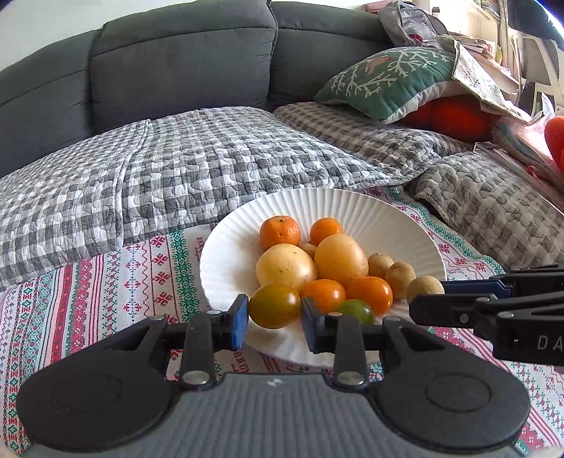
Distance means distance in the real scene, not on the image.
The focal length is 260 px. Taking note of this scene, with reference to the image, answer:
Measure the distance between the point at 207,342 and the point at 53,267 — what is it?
1.001 feet

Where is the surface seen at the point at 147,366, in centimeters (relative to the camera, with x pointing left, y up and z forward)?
(3.5, -3.5, 6.1)

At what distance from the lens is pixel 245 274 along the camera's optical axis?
0.221 m

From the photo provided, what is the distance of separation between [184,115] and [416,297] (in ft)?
2.235

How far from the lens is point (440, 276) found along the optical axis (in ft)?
0.606

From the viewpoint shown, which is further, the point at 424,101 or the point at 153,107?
the point at 153,107

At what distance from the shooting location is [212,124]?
0.541m

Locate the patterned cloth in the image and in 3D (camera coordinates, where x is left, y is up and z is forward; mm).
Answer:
[141,267], at (141, -28, 253)

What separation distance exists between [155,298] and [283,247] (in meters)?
0.130

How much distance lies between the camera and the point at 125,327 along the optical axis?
0.193 meters

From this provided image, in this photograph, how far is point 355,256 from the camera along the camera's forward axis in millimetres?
200

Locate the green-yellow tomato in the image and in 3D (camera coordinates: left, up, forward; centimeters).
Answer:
(275,306), at (-0.1, -3.6, 14.3)

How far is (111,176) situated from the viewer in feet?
0.963

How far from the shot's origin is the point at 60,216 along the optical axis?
0.818ft

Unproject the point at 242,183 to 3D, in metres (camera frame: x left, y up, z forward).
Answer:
(0.039, 0.072, 0.317)

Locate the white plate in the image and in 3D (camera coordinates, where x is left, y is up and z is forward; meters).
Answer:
[398, 225], at (-0.128, 0.016, 0.250)

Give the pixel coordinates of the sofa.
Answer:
(176,60)

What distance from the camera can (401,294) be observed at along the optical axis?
0.600 feet

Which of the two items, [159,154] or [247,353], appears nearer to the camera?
[247,353]

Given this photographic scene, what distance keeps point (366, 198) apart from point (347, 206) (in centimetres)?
2.4

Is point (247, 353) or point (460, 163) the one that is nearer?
point (247, 353)
